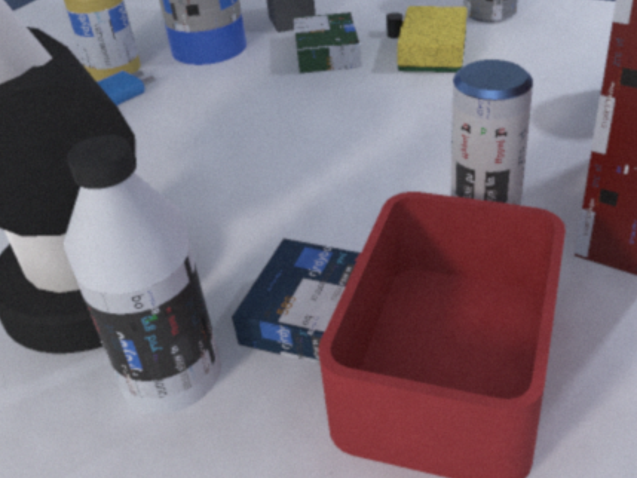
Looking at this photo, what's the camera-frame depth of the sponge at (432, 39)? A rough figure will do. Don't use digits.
seventy-five centimetres
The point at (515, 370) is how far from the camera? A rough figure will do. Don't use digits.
forty-five centimetres
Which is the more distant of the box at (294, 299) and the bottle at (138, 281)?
the box
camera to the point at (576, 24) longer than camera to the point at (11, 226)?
yes
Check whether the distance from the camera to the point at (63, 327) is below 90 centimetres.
yes
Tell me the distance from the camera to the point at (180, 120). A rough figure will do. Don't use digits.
seventy-three centimetres
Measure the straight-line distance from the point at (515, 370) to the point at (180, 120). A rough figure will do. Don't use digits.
forty-three centimetres
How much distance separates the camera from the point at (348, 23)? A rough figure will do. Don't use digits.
eighty-one centimetres
